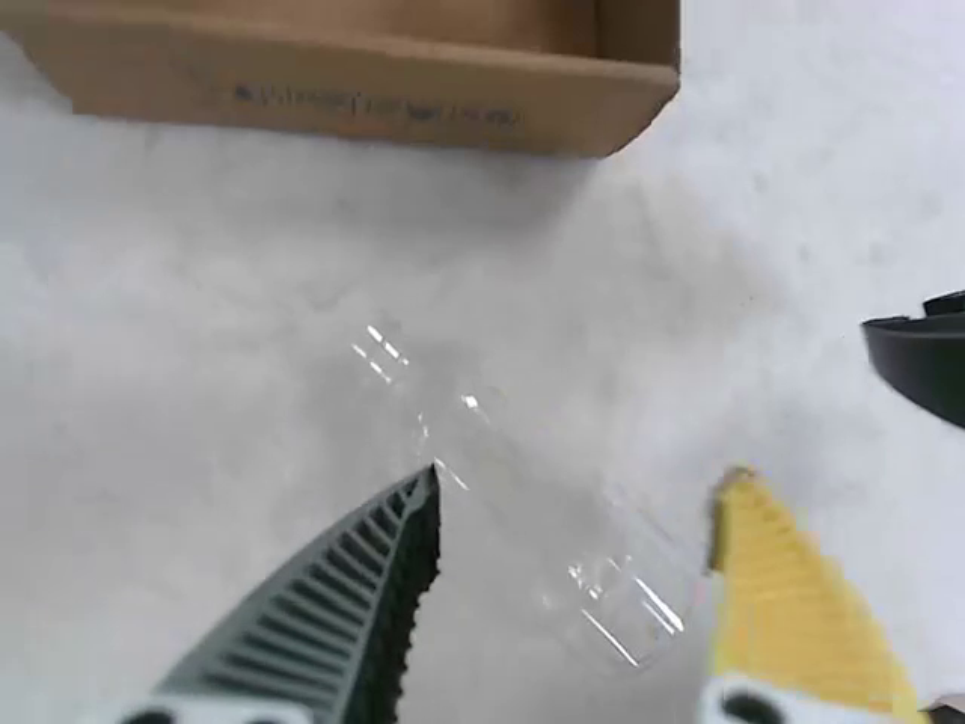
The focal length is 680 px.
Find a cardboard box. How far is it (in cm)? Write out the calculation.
Pixel: (362, 98)
Opposite edges: (49, 79), (679, 79)
Apparent span = 679 − 49 = 630 px
Physical span ≈ 15.6 cm
Depth = focal length × physical span / apparent span = 680 × 15.6 / 630 = 16.8 cm
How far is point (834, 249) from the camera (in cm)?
22.7
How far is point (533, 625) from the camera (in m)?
0.200
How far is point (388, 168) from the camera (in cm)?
20.7
